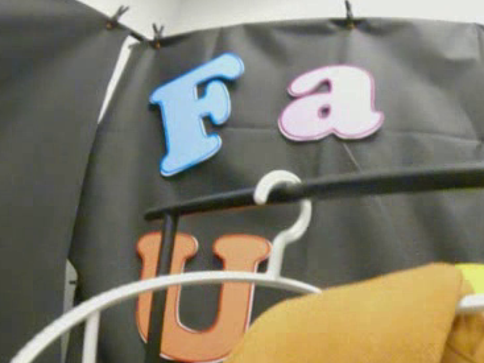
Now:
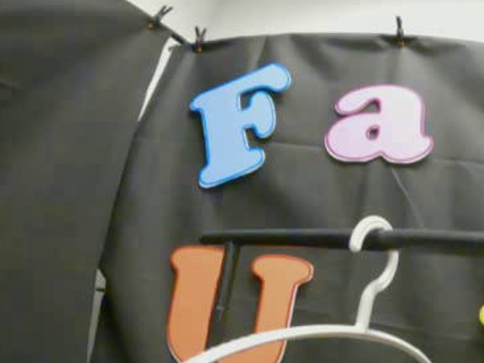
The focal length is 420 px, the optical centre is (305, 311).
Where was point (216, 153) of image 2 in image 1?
[175, 142]
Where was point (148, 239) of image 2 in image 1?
[114, 229]
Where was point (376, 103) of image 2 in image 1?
[327, 83]
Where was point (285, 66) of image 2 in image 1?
[238, 55]
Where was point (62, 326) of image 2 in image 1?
[37, 319]
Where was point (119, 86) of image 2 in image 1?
[80, 85]
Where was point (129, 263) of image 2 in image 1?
[98, 254]
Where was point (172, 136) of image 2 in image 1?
[133, 129]
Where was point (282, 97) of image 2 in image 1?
[236, 84]
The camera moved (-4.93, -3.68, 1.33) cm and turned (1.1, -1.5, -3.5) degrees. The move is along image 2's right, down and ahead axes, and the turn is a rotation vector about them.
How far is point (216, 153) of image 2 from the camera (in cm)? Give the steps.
Match in image 1: (175, 142)
Lens distortion: too large to triangulate
Estimated depth: about 82.5 cm
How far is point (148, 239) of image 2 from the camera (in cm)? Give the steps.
Match in image 1: (114, 229)
Lens distortion: too large to triangulate
Estimated depth: about 83.1 cm
